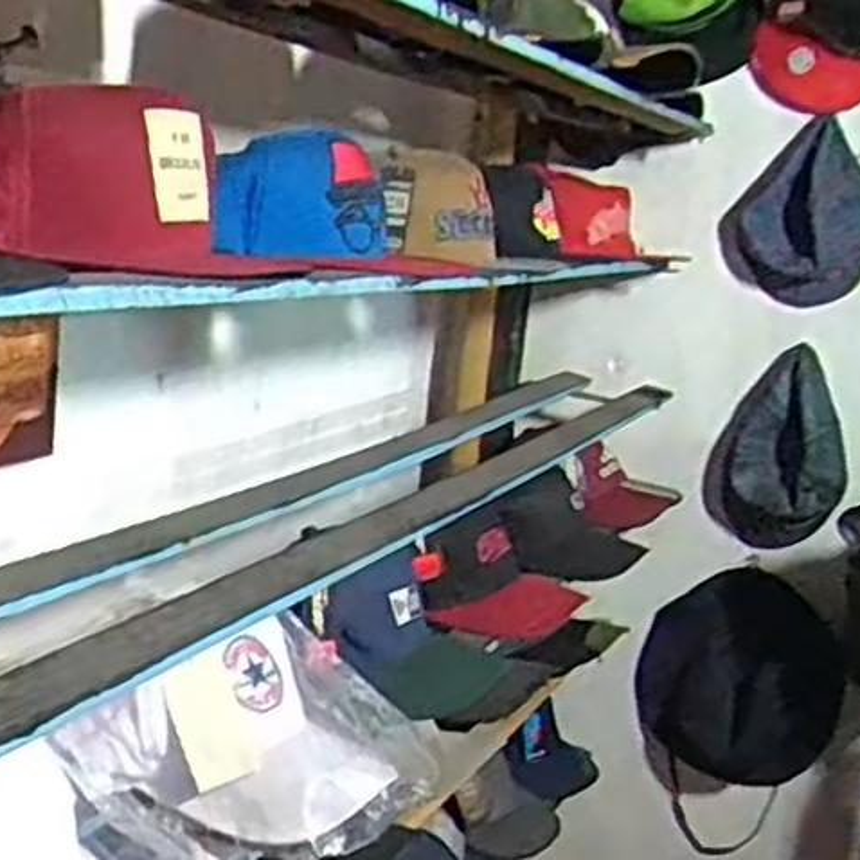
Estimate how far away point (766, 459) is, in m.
1.467
